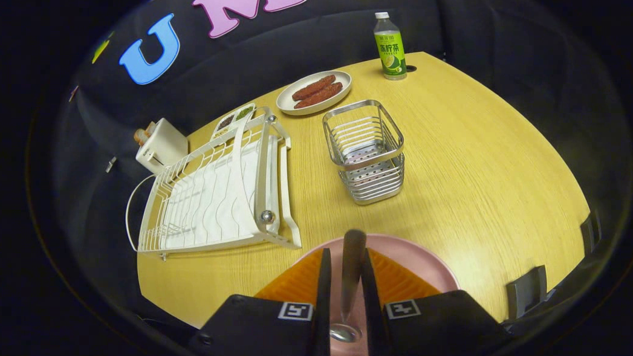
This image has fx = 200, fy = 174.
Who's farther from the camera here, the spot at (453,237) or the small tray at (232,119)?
the small tray at (232,119)

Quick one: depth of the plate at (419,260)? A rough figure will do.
around 163 millimetres

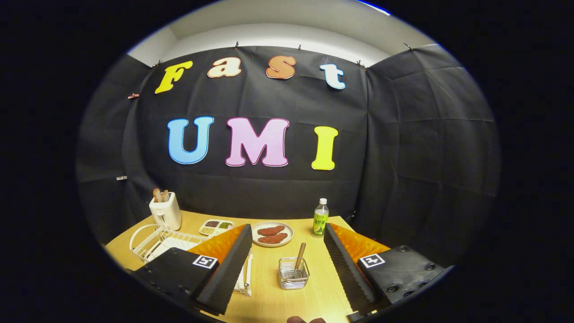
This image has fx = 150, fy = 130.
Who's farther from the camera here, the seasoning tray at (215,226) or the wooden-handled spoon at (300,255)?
the seasoning tray

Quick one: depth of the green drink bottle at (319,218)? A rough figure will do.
around 548 millimetres

